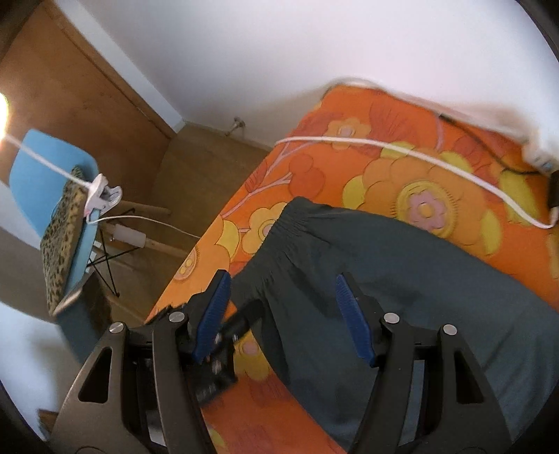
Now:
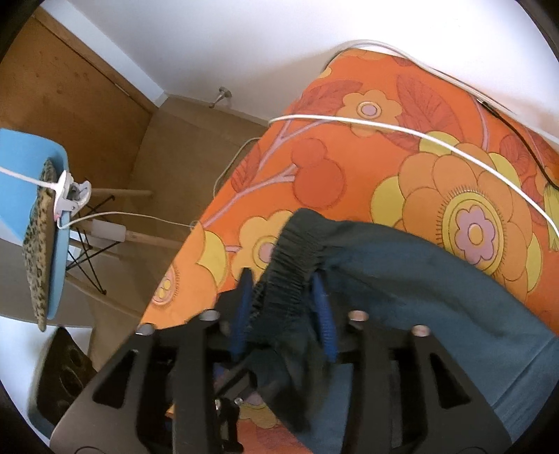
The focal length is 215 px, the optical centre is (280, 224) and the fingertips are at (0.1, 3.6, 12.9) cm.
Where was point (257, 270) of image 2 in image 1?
[259, 242]
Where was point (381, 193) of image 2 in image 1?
[349, 187]
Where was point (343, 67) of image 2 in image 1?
[331, 100]
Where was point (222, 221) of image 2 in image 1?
[237, 212]
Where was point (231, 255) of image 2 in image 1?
[243, 234]
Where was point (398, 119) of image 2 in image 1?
[367, 136]
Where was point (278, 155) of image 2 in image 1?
[279, 167]
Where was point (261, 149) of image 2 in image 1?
[268, 163]
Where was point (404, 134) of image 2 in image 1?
[370, 146]
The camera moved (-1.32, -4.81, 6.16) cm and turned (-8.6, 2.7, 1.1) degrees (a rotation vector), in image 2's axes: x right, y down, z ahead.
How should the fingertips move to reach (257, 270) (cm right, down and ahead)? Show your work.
Match in image 1: (259, 242)
Lens distortion: small
Without the rotation = (259, 242) rotated by (8.6, -2.7, -1.1) degrees = (249, 210)
Shift in y = 210 - 270 = -60 px
Pixels from centre = 210 - 224 = -14 px
Depth = (focal length * move down - pixels from centre * move ahead) / shift = (215 * (-4.81) - (-14) * 6.16) / (-60) = (-1034.15 - (-86.24)) / (-60) = -947.91 / (-60) = 15.8 cm
Right of the camera = (x - centre x) * depth / focal length = (257 - 280) * 15.8 / 215 = -1.7 cm
Down from the camera = (y - centre y) * depth / focal length = (270 - 224) * 15.8 / 215 = 3.4 cm
Offset = (right, down, depth) - fingertips = (-1.7, 3.4, 15.8) - (0.1, 3.6, 12.9) = (-1.8, -0.2, 2.9) cm
Between the fingers? no
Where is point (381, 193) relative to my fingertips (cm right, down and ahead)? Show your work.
Match in image 1: (349, 187)
Lens distortion: too large to triangulate
Depth by eye ≈ 14.4 cm
Right of the camera ≈ 7.4 cm
Down from the camera ≈ -2.3 cm
Offset = (right, down, depth) - fingertips = (7.4, -2.3, 14.4) - (0.1, 3.6, 12.9) = (7.3, -5.9, 1.5) cm
Between the fingers? no
